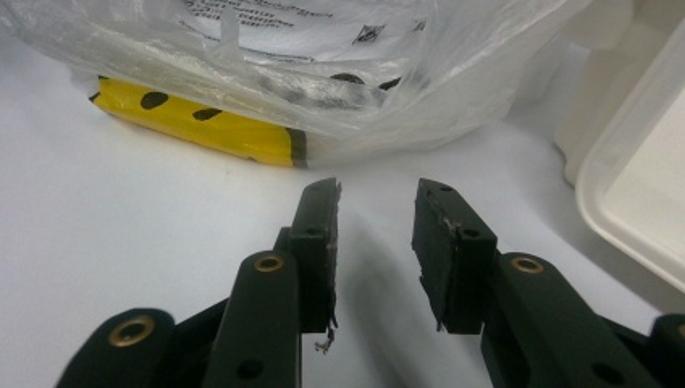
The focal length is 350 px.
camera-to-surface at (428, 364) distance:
10 centimeters
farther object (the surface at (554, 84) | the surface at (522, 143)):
the surface at (554, 84)
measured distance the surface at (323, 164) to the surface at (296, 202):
2 centimeters
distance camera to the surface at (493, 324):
7 centimeters
